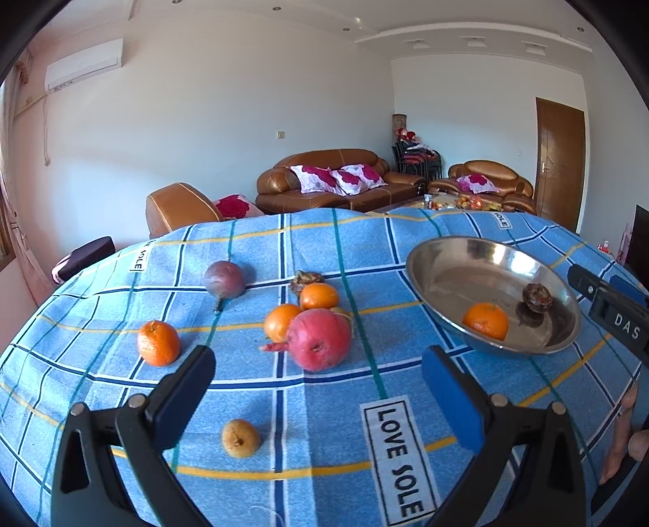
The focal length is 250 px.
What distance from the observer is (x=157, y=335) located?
0.20m

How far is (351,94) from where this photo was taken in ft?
9.61

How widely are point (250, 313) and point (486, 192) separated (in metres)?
3.42

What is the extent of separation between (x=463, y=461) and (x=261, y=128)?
2.93 meters

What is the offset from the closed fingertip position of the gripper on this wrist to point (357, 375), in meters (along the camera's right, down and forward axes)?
(0.033, 0.046, 0.059)

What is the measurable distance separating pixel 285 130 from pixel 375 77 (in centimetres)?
217.7

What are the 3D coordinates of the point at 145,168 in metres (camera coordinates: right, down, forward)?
(-1.566, -0.992, 1.708)

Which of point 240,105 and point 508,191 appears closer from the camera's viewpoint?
point 240,105

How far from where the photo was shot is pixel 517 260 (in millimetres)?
278

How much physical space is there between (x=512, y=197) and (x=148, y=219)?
12.846ft

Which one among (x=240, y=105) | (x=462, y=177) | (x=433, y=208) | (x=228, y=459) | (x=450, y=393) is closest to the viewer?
(x=450, y=393)

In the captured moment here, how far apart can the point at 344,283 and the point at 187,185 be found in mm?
1346

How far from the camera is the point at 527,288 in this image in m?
0.23

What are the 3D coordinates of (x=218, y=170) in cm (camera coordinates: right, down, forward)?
(-99.9, -108.0, 221.4)

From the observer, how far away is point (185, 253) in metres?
0.34

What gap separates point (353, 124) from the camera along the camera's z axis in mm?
3139

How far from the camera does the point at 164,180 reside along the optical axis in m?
1.88

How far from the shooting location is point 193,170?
2040mm

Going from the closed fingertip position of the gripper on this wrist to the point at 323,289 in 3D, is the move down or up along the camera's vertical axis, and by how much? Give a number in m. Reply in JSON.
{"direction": "up", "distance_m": 0.022}

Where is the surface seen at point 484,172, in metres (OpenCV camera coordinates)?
(2.419, -1.520, 2.761)

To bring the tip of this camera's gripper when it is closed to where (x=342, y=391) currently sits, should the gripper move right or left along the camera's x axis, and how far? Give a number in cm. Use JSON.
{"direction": "right", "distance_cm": 2.0}

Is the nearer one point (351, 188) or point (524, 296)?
point (524, 296)

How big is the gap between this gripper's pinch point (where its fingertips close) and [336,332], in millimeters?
52

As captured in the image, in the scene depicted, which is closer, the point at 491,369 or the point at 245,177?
the point at 491,369

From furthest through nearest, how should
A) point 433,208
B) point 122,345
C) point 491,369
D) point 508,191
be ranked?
point 508,191
point 433,208
point 122,345
point 491,369

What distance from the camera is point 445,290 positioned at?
27.9 cm

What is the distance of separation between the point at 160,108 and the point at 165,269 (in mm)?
2342
